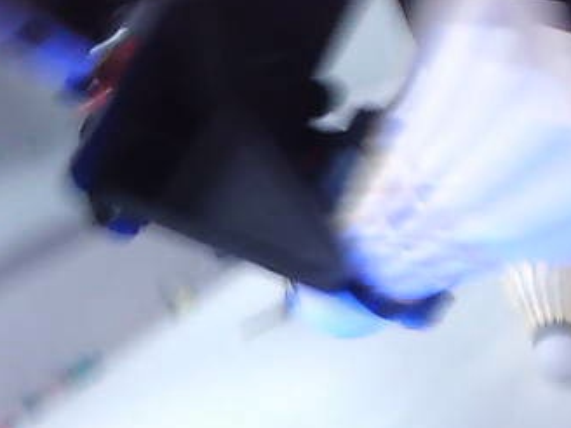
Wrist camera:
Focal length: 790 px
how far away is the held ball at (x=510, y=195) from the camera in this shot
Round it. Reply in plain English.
The distance between the lens and the held ball at (x=510, y=195) is 6 inches.
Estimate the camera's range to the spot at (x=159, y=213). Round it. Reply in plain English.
Looking through the camera, the spot at (x=159, y=213) is about 8 inches away.
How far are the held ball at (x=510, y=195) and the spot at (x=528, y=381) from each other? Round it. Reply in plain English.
The distance separating the held ball at (x=510, y=195) and the spot at (x=528, y=381) is roughly 12 inches.
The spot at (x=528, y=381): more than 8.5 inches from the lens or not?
yes
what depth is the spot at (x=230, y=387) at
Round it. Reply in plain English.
The camera sees the spot at (x=230, y=387) at a depth of 22 inches.
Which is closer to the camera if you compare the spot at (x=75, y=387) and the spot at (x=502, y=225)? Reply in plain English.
Out of the spot at (x=75, y=387) and the spot at (x=502, y=225), closest to the camera is the spot at (x=502, y=225).
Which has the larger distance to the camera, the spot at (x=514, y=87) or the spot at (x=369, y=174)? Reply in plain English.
Ranking the spot at (x=514, y=87) and the spot at (x=369, y=174) by depth, the farther comes out as the spot at (x=369, y=174).
